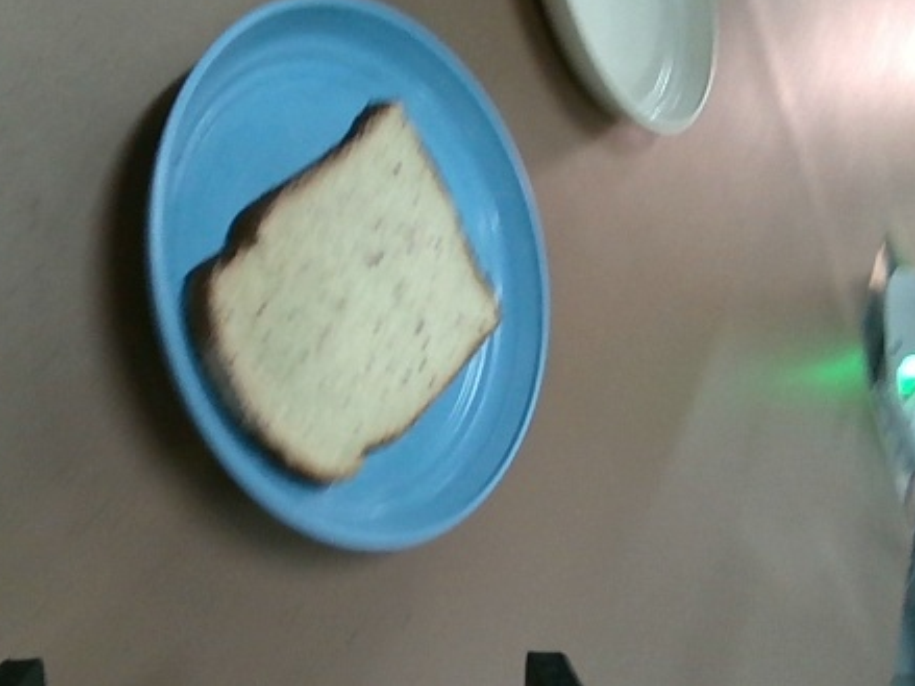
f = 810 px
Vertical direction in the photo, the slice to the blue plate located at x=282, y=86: up.
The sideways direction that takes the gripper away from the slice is left.
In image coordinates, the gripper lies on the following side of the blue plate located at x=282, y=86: right.
